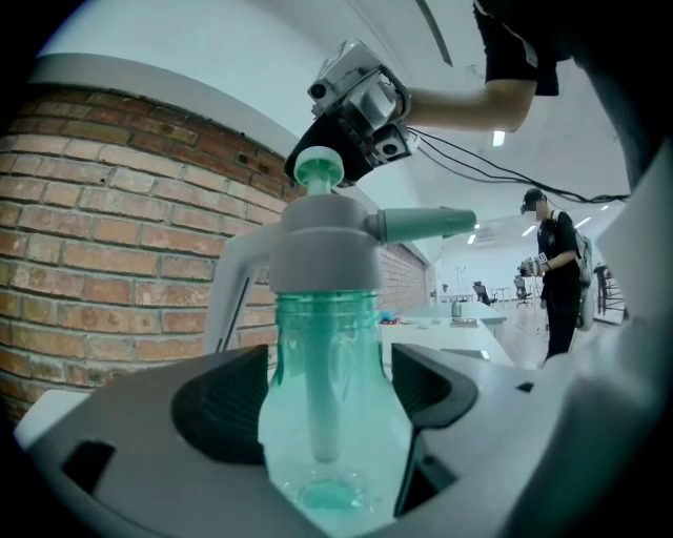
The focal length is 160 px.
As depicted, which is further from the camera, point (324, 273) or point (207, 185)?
point (207, 185)

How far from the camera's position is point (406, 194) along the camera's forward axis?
1674 mm

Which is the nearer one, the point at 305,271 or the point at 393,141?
the point at 305,271

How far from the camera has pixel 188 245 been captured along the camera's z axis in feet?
0.918

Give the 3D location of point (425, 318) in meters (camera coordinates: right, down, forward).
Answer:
(0.612, 0.338, 0.955)

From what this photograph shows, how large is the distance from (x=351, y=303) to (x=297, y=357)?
36mm

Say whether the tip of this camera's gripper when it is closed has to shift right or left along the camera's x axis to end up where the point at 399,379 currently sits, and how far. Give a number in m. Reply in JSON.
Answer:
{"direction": "right", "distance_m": 0.028}

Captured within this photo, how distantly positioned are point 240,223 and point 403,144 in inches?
16.08

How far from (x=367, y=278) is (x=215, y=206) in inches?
17.25

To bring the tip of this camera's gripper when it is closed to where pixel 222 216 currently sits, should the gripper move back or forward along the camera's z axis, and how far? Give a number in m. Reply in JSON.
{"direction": "forward", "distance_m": 0.237}

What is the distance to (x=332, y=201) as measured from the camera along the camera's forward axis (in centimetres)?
7.9

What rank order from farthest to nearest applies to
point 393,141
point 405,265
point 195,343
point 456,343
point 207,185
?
point 405,265 > point 456,343 > point 207,185 > point 195,343 > point 393,141

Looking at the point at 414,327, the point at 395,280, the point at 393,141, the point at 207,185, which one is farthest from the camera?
the point at 395,280

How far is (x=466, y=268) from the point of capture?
3.008 metres

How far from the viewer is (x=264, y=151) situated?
44.7cm

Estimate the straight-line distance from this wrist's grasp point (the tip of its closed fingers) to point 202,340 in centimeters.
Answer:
36.0

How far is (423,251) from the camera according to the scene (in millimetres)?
1944

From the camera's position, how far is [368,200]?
0.750 meters

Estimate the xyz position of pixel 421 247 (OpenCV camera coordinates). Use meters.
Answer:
(1.079, -0.265, 1.819)

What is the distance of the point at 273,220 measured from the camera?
0.468m

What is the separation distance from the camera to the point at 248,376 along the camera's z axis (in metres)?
0.061

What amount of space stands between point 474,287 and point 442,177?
2452mm

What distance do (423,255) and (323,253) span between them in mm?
2297

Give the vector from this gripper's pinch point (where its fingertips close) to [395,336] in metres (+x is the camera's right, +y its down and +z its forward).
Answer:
(0.271, 0.254, 0.548)

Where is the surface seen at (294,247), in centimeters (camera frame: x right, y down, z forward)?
(-1.9, -1.0, 7.5)

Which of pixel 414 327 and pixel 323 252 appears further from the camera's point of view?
pixel 414 327

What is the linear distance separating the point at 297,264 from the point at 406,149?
0.190 metres
